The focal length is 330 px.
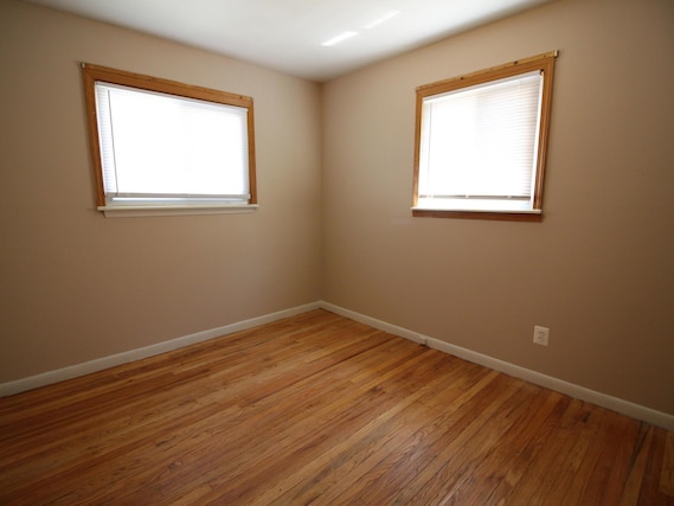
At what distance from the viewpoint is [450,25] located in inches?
93.4

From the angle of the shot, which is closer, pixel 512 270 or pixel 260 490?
pixel 260 490

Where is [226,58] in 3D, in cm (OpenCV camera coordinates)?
(-98, -172, 292)

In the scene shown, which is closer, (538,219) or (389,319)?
(538,219)

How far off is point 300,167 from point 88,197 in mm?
1931

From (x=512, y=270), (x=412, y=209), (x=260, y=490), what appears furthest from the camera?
(x=412, y=209)

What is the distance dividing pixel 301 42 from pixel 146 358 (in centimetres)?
286

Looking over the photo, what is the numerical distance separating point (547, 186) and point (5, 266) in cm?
355

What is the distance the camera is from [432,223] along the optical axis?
2.82 m

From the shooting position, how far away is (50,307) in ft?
7.41

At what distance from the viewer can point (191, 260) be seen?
2880 millimetres

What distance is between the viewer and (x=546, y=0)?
2.06 metres

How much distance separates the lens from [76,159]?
227 centimetres

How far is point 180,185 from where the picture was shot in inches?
109

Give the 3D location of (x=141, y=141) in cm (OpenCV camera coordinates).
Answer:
(-151, -86, 253)

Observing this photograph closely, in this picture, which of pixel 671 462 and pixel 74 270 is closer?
pixel 671 462

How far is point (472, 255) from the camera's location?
261 centimetres

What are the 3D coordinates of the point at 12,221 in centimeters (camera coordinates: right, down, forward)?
(-209, -21, 209)

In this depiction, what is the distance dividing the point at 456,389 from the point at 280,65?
3.16 metres

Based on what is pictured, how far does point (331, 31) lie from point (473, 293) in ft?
7.46

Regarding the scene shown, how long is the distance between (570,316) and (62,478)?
116 inches

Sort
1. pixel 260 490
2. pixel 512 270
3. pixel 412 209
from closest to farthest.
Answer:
1. pixel 260 490
2. pixel 512 270
3. pixel 412 209

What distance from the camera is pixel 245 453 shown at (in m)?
1.70
